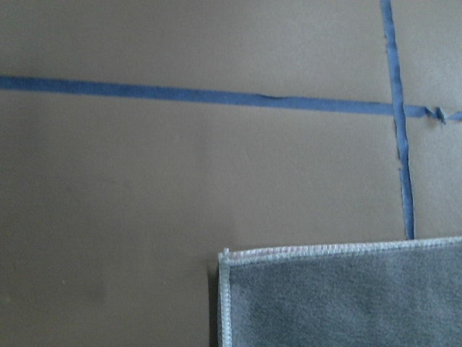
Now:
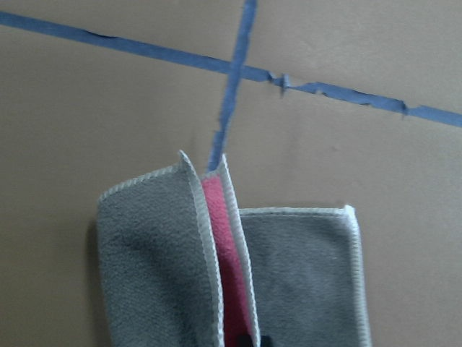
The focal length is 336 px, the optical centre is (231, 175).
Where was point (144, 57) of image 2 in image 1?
[320, 111]
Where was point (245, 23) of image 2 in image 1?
[393, 65]
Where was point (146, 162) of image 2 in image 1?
[353, 211]
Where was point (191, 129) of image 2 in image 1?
[380, 172]
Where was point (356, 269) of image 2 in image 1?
out of view
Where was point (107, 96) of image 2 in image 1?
[299, 155]
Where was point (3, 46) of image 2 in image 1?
[190, 123]
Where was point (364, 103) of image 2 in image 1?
out of view
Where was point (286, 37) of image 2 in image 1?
[429, 72]
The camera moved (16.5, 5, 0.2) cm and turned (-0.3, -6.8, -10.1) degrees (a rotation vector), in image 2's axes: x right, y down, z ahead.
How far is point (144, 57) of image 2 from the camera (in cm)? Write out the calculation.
Match in image 1: (320, 111)
Lens distortion: small
With the camera's turn undone = (320, 111) rotated by (0.3, 6.8, 10.1) degrees = (375, 127)
Shift in x = 375 − 144 = 231 px
Pixels from centre = 375 − 231 = 144 px
Depth = (focal length × move right − pixels from centre × move ahead) ÷ shift = (336 × 16.5 − 144 × 0.2) ÷ 231 = (5544 − 28.8) ÷ 231 = 5515.2 ÷ 231 = 23.9 cm
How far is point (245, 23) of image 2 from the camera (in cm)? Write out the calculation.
Match in image 1: (393, 65)
Lens distortion: small
With the camera's turn undone = (393, 65) rotated by (0.3, 6.8, 10.1) degrees = (464, 91)
Shift in x = 464 − 245 = 219 px
Pixels from centre = 464 − 231 = 233 px
Depth = (focal length × move right − pixels from centre × move ahead) ÷ shift = (336 × 16.5 − 233 × 0.2) ÷ 219 = (5544 − 46.6) ÷ 219 = 5497.4 ÷ 219 = 25.1 cm
